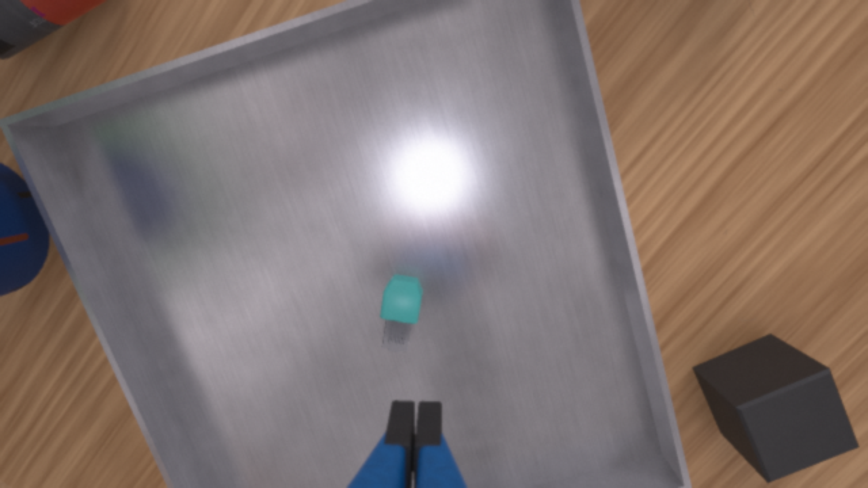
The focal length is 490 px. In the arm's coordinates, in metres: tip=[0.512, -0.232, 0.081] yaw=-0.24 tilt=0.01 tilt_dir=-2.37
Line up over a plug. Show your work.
Plug: at (400, 311)
Where the gripper would land: (426, 336)
Offset right in the picture: about -0.011 m
Offset up in the picture: about 0.018 m
Picture right, in the arm's axes = (cos(yaw), sin(yaw)) = (cos(-0.24), sin(-0.24)) = (0.971, -0.238)
Picture up, in the arm's axes = (-sin(yaw), cos(yaw)) = (0.238, 0.971)
Move = offset right * picture right + offset up * picture up = -0.011 * (0.971, -0.238) + 0.018 * (0.238, 0.971) = (-0.006, 0.020) m
Target = tip + move = (0.512, -0.232) + (-0.006, 0.020) = (0.506, -0.212) m
Distance to move = sqrt((-0.006)^2 + 0.020^2) = 0.021 m
Lined up to begin with (within 0.02 m)? 0.021 >= 0.02, so no
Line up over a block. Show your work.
Block: at (776, 407)
Where the gripper would land: (426, 336)
Offset right in the picture: about 0.142 m
Offset up in the picture: about -0.012 m
Picture right, in the arm's axes = (cos(yaw), sin(yaw)) = (cos(-0.24), sin(-0.24)) = (0.971, -0.238)
Picture up, in the arm's axes = (-sin(yaw), cos(yaw)) = (0.238, 0.971)
Move = offset right * picture right + offset up * picture up = 0.142 * (0.971, -0.238) + (-0.012) * (0.238, 0.971) = (0.135, -0.045) m
Target = tip + move = (0.512, -0.232) + (0.135, -0.045) = (0.647, -0.277) m
Distance to move = sqrt(0.135^2 + (-0.045)^2) = 0.142 m
Lined up to begin with (within 0.02 m)? 0.142 >= 0.02, so no
